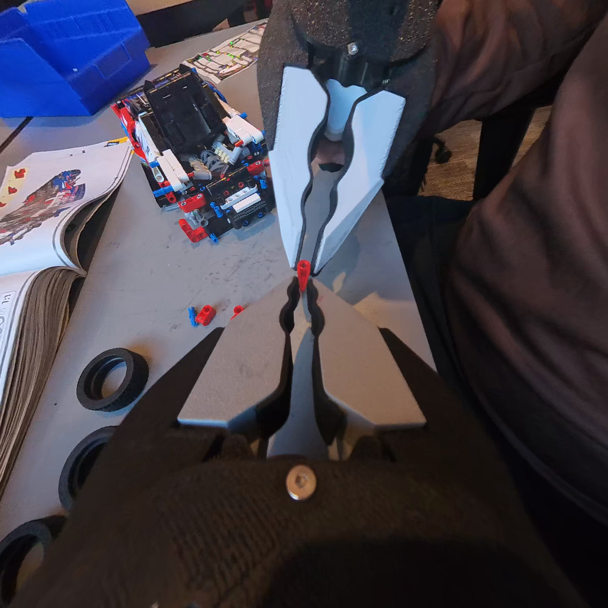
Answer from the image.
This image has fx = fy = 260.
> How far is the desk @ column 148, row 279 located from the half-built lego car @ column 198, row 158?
It's about 13.6 cm.
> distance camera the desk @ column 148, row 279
I'd estimate 23.4 cm.
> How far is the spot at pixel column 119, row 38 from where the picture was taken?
Around 49.3 cm.
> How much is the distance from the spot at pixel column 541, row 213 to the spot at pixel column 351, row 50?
Roughly 15.1 cm.
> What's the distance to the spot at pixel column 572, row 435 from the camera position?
The spot at pixel column 572, row 435 sits about 15.7 cm away.
